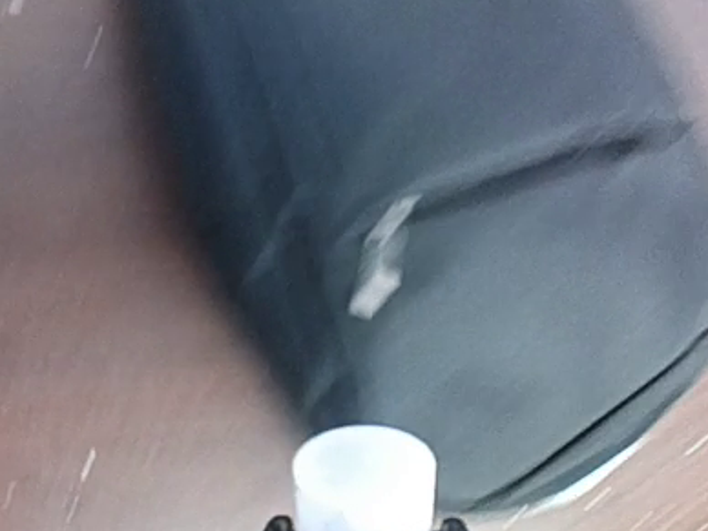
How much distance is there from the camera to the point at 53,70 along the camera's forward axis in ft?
0.881

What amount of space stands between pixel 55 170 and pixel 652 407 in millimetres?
300

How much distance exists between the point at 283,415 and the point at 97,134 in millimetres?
160

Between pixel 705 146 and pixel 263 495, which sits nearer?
pixel 263 495

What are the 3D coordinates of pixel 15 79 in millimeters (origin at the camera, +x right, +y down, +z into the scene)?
(-167, -89, 261)

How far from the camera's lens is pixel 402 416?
0.199 m

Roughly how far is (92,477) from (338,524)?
21.1cm

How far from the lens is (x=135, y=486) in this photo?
248 mm

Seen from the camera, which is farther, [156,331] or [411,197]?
[156,331]

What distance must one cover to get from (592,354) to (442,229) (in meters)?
0.089

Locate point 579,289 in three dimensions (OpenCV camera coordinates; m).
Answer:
(0.089, 0.010, 0.233)

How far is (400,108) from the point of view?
0.684ft

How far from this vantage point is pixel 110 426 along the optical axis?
0.818 ft

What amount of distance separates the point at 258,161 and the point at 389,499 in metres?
0.139

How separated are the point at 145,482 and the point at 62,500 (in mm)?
38

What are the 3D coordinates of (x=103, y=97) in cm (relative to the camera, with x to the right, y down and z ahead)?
(-12.3, -8.1, 27.6)

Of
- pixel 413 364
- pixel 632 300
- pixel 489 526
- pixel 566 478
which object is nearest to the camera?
pixel 413 364

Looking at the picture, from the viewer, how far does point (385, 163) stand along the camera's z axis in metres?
0.202

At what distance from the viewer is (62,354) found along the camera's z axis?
24.8cm

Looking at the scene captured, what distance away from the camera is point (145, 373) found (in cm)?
26.0

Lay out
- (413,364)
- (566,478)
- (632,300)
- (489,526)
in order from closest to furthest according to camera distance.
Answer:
(413,364)
(566,478)
(632,300)
(489,526)

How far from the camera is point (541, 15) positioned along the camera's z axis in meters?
0.251

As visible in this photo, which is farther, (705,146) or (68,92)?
(705,146)
